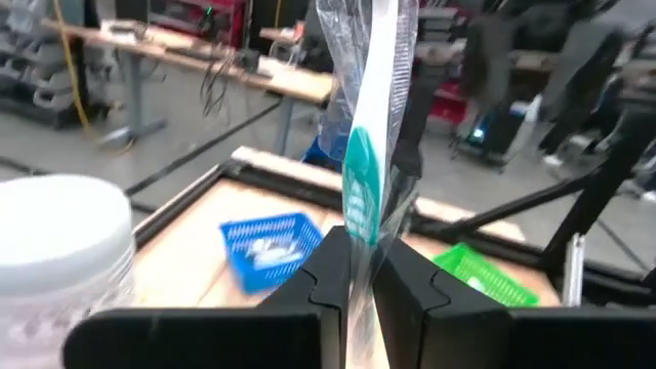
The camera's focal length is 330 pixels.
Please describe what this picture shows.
A black gripper holds a white and teal toothbrush in clear plastic packaging above a wooden surface with small plastic baskets, with a cluttered workshop blurred in the background.
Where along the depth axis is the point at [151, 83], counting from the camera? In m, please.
3.90 meters.
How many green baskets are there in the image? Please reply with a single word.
One
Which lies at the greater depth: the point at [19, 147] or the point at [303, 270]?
The point at [19, 147].
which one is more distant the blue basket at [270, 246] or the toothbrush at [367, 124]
The blue basket.
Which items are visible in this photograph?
A wrapped toothbrush, a white-lidded container, a blue basket, a green basket, black gripper fingers and wooden tables are visible.
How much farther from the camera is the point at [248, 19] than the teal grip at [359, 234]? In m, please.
4.45 meters.
